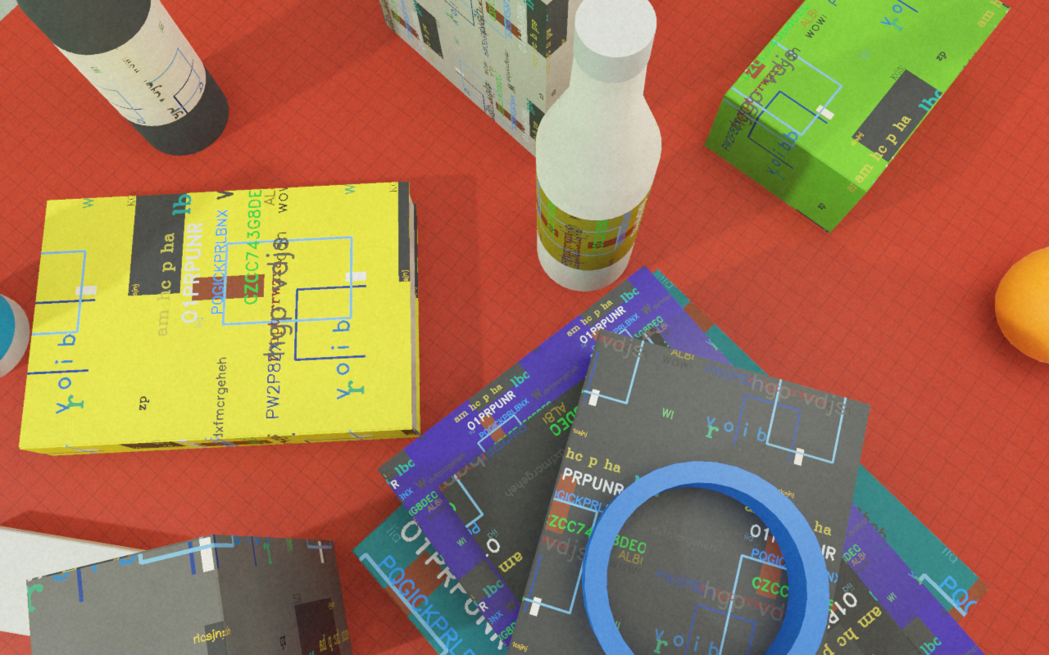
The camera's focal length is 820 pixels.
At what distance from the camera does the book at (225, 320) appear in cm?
approximately 48.0 centimetres

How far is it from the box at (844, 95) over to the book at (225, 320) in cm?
approximately 38.5 centimetres

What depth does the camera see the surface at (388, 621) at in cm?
approximately 46.6 centimetres

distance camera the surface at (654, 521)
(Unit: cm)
approximately 34.1 centimetres

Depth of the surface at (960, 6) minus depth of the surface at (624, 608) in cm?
approximately 15.9 centimetres

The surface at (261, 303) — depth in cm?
approximately 48.2 centimetres

